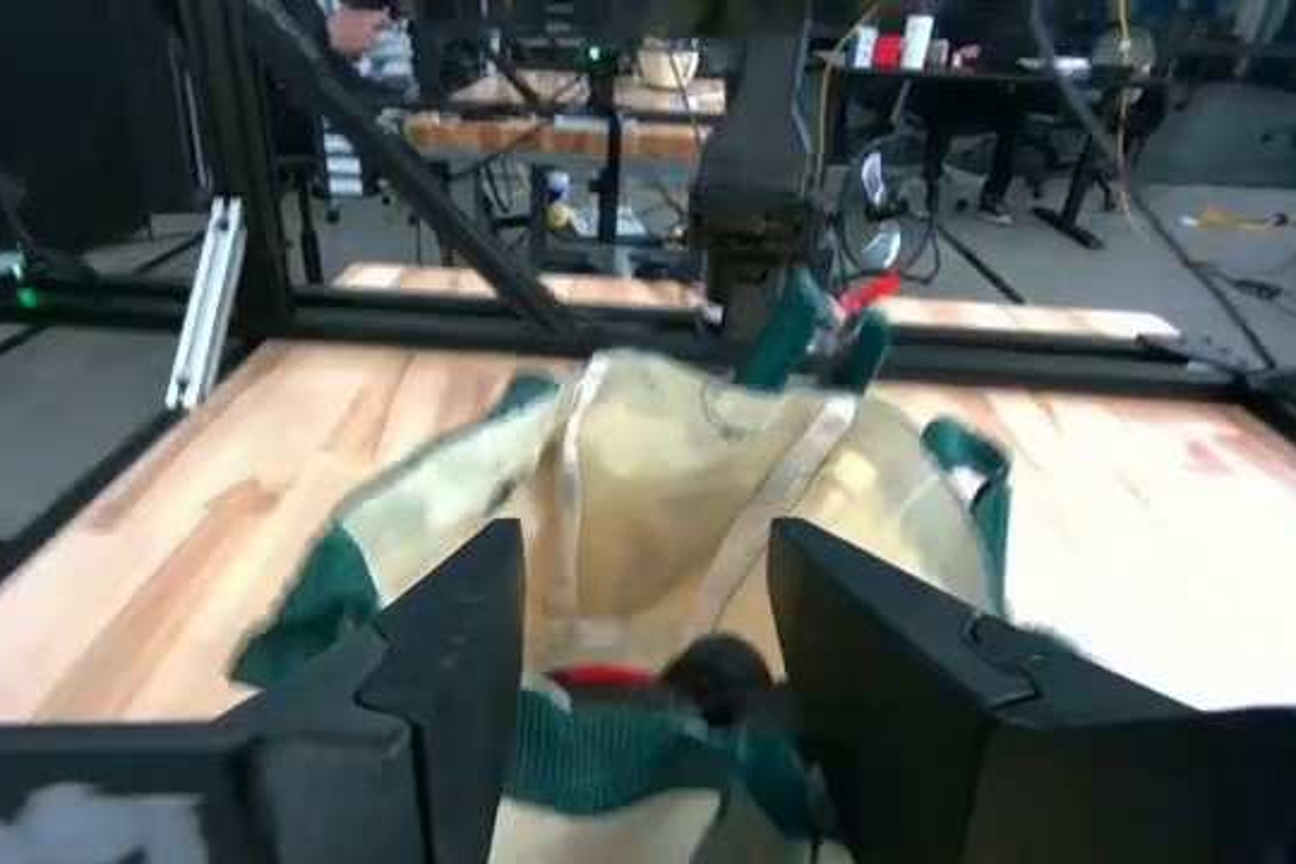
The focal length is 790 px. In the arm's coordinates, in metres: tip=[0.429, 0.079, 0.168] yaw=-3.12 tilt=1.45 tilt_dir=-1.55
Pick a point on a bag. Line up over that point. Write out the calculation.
Bag: at (644, 459)
Spot straight below the gripper: (657, 700)
Error right in the picture ≈ 0.007 m
Error up in the picture ≈ 0.131 m
Picture right, in the arm's axes = (cos(yaw), sin(yaw)) = (cos(-3.12), sin(-3.12)) = (-1.000, -0.022)
Picture up, in the arm's axes = (-sin(yaw), cos(yaw)) = (0.022, -1.000)
Move = error right × picture right + error up × picture up = 0.007 × (-1.000, -0.022) + 0.131 × (0.022, -1.000) = (-0.004, -0.131) m
New position = tip + move = (0.429, 0.079) + (-0.004, -0.131) = (0.425, -0.052) m
Length of the move = √((-0.004)² + (-0.131)²) = 0.131 m
Already lined up (within 0.02 m)? 0.131 ≥ 0.02, so no
